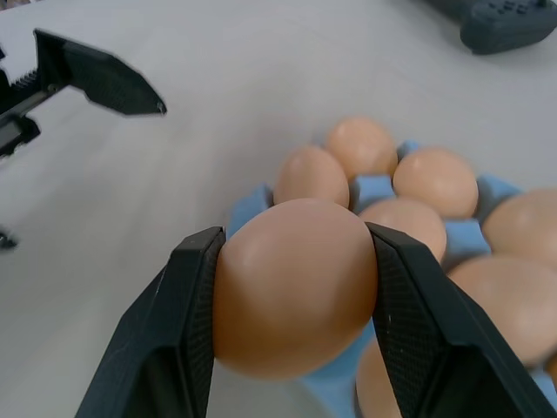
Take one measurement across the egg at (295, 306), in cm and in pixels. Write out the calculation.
True size ≈ 4.4 cm
Opposite edges: (295, 200), (295, 376)
Size in pixels = 376 - 200 = 176 px
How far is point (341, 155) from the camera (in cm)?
19.9
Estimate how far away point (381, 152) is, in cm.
19.8
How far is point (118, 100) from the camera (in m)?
0.190
